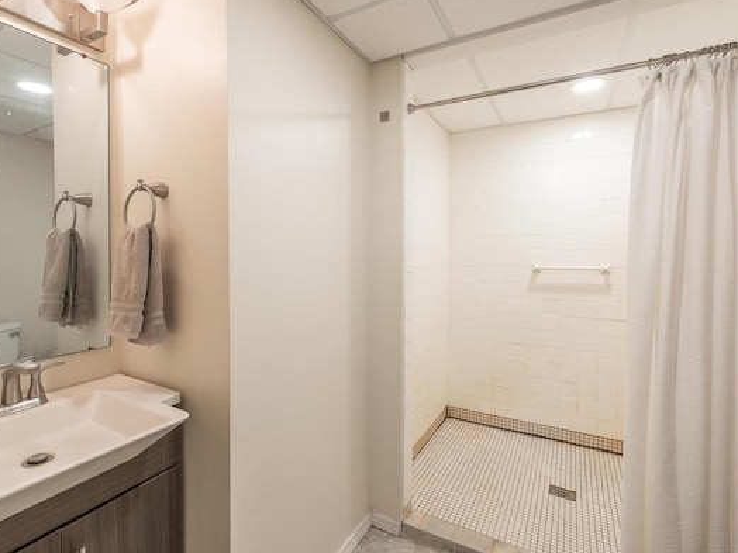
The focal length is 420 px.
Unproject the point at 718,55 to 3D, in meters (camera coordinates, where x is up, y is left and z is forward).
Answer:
(0.78, -1.23, 1.53)

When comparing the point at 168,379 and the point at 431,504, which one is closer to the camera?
the point at 168,379

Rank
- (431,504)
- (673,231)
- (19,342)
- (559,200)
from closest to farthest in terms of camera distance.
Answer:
(19,342)
(673,231)
(431,504)
(559,200)

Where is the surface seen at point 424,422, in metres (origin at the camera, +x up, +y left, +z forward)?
(-1.01, -0.38, 2.93)

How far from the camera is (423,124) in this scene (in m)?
2.78

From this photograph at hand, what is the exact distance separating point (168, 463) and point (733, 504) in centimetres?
187

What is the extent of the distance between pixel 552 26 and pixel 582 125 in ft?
4.36

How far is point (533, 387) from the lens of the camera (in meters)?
3.07

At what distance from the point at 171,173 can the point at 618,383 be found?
9.47ft

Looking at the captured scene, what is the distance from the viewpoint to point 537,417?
3.08 m

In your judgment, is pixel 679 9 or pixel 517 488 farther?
pixel 517 488

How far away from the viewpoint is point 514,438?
121 inches

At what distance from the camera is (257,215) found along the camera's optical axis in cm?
135

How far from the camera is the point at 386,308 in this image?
6.71 feet

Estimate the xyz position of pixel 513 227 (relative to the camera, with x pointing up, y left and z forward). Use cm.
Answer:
(36, -103, 307)

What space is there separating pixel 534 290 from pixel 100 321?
263 centimetres

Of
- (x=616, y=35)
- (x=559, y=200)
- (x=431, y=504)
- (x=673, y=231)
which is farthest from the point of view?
(x=559, y=200)

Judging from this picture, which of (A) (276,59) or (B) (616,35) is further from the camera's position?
(B) (616,35)

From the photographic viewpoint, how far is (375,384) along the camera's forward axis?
2.09 metres

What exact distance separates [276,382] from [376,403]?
2.52 ft

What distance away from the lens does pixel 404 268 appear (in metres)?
2.01

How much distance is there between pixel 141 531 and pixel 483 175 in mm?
2885

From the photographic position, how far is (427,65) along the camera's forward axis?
204cm
